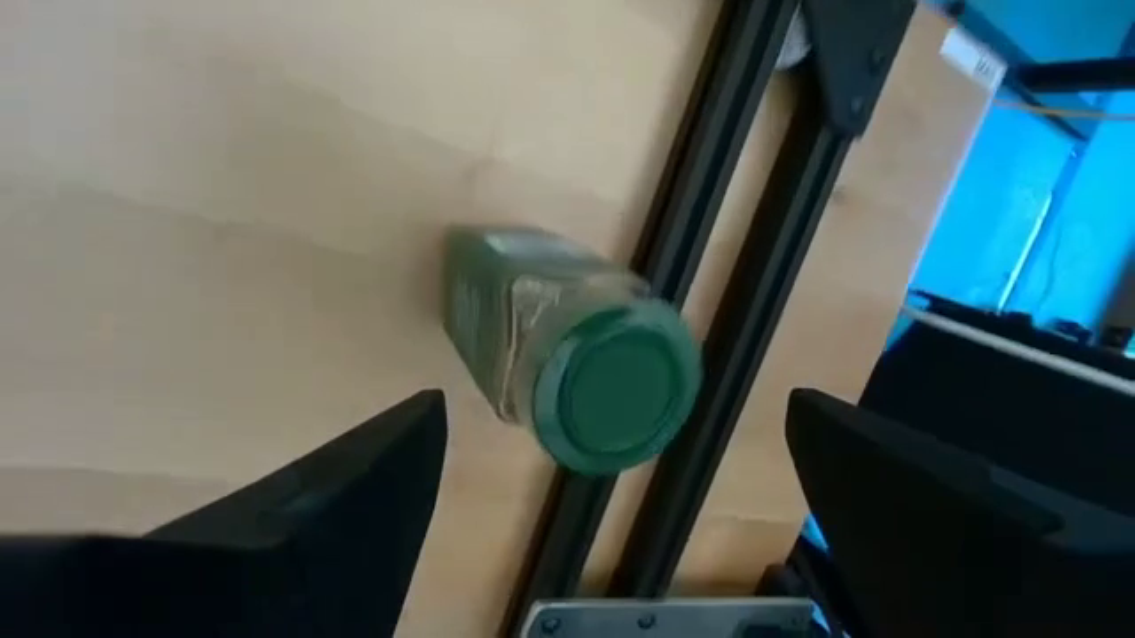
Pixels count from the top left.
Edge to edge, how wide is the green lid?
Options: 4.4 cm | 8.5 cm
4.4 cm
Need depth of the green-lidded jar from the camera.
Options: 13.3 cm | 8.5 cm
13.3 cm
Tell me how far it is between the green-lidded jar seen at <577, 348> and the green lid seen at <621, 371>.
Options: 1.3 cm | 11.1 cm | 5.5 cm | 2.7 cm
1.3 cm
